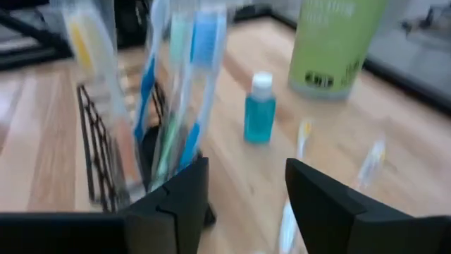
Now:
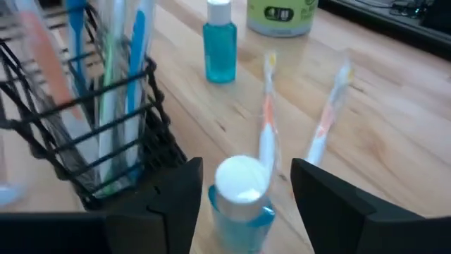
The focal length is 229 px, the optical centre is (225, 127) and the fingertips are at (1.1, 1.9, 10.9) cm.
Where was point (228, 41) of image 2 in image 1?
[267, 110]
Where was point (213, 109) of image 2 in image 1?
[246, 169]
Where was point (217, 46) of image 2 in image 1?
[256, 113]
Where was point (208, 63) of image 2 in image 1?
[247, 125]
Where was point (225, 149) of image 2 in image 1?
[251, 212]
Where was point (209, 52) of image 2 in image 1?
[249, 116]
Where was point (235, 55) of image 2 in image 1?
[272, 121]
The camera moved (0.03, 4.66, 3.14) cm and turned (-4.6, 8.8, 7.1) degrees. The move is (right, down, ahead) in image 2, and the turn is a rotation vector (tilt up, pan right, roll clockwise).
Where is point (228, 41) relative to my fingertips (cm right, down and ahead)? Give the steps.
In image 1: (267, 110)
Lens distortion: small
Corrected for the turn = (267, 110) rotated by (4.6, -8.8, -7.1) degrees = (228, 89)
Parallax in y = 89 − 41 = 48 px
Pixels from centre = 89 − 127 = -38 px
Depth = (focal length × move down − pixels from centre × move ahead) / parallax = (229 × 4.66 − (-38) × 3.14) / 48 = (1067.14 − (-119.32)) / 48 = 1186.46 / 48 = 24.7 cm
Right of the camera = (x − centre x) × depth / focal length = (228 − 225) × 24.7 / 229 = 0.3 cm
Down from the camera = (y − centre y) × depth / focal length = (41 − 127) × 24.7 / 229 = -9.3 cm
Offset = (right, down, depth) − fingertips = (0.3, -9.3, 24.7) − (1.1, 1.9, 10.9) = (-0.8, -11.2, 13.8) cm
If I closed now, would that point be between the fingertips? no
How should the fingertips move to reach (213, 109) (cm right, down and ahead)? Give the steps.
In image 1: (246, 169)
Lens distortion: small
Corrected for the turn = (246, 169) rotated by (4.6, -8.8, -7.1) degrees = (215, 149)
Parallax in y = 149 − 109 = 40 px
Pixels from centre = 149 − 127 = 22 px
Depth = (focal length × move down − pixels from centre × move ahead) / parallax = (229 × 4.66 − 22 × 3.14) / 40 = (1067.14 − 69.08) / 40 = 998.06 / 40 = 25.0 cm
Right of the camera = (x − centre x) × depth / focal length = (213 − 225) × 25.0 / 229 = -1.3 cm
Down from the camera = (y − centre y) × depth / focal length = (109 − 127) × 25.0 / 229 = -2.0 cm
Offset = (right, down, depth) − fingertips = (-1.3, -2.0, 25.0) − (1.1, 1.9, 10.9) = (-2.4, -3.9, 14.1) cm
If I closed now, would that point be between the fingertips? no
